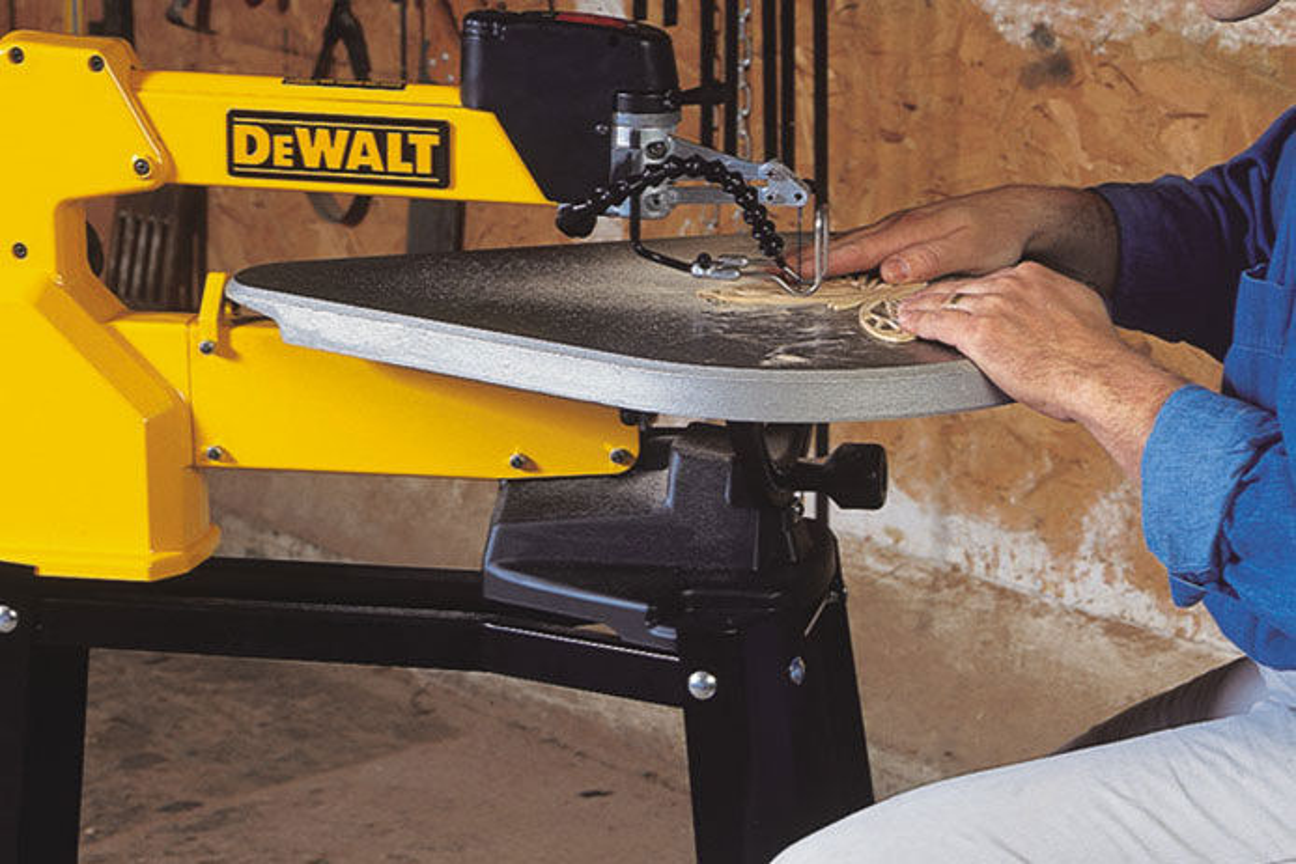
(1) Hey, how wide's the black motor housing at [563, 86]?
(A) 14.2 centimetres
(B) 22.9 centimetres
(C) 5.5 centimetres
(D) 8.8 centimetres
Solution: (A) 14.2 centimetres
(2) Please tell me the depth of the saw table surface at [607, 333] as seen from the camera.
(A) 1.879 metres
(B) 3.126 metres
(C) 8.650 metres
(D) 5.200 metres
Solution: (A) 1.879 metres
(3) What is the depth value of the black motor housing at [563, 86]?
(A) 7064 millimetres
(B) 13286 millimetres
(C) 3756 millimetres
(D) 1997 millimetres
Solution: (D) 1997 millimetres
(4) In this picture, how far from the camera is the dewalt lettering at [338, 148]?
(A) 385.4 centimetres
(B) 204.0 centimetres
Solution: (B) 204.0 centimetres
